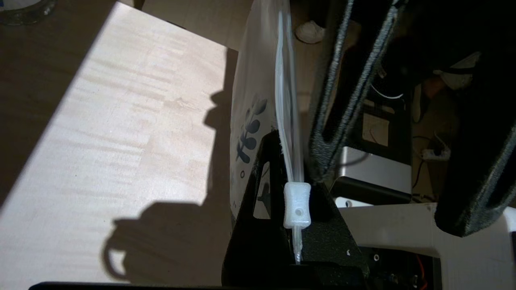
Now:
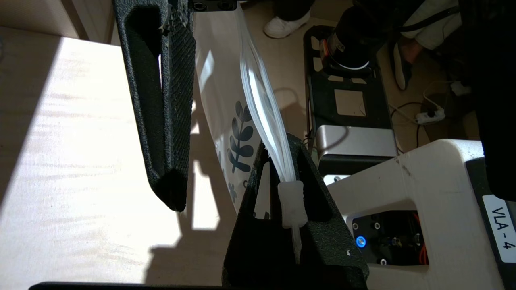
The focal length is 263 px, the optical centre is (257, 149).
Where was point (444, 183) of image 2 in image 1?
[480, 246]
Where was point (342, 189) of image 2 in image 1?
[356, 216]
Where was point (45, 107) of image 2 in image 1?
[87, 71]
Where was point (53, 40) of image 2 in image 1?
[109, 3]
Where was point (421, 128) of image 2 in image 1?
[424, 164]
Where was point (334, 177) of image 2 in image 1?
[346, 201]
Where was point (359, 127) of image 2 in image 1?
[380, 156]
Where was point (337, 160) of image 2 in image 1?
[352, 184]
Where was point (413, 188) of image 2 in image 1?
[441, 240]
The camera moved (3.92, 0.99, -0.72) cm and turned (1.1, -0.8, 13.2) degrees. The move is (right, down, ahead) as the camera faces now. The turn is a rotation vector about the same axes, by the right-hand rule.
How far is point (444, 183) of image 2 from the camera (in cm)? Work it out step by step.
In image 1: (480, 246)
Lens distortion: small
With the camera's turn undone = (480, 246) rotated by (-1.1, 0.8, -13.2) degrees = (505, 198)
Parallax in x = 505 - 444 = 61 px
Pixels from centre = 505 - 257 = 248 px
Depth = (focal length * move right - pixels from centre * move ahead) / parallax = (263 * 3.92 - 248 * (-0.72)) / 61 = (1030.96 - (-178.56)) / 61 = 1209.52 / 61 = 19.8 cm
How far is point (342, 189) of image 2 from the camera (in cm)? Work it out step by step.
In image 1: (356, 216)
Lens distortion: small
With the camera's turn undone = (356, 216) rotated by (-1.1, 0.8, -13.2) degrees = (374, 197)
Parallax in x = 374 - 342 = 32 px
Pixels from centre = 374 - 257 = 117 px
Depth = (focal length * move right - pixels from centre * move ahead) / parallax = (263 * 3.92 - 117 * (-0.72)) / 32 = (1030.96 - (-84.24)) / 32 = 1115.2 / 32 = 34.9 cm
